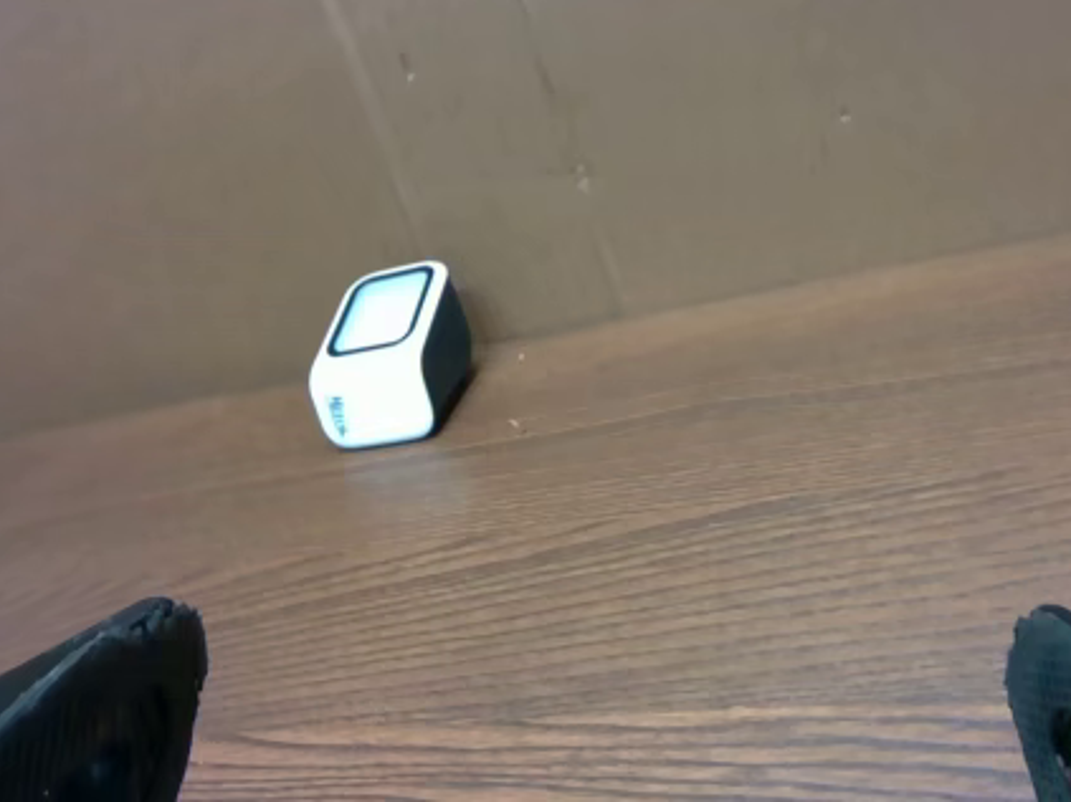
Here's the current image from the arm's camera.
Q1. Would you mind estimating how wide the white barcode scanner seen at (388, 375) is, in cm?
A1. I'd estimate 11.7 cm.

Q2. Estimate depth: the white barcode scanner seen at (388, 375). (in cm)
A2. Around 55.5 cm.

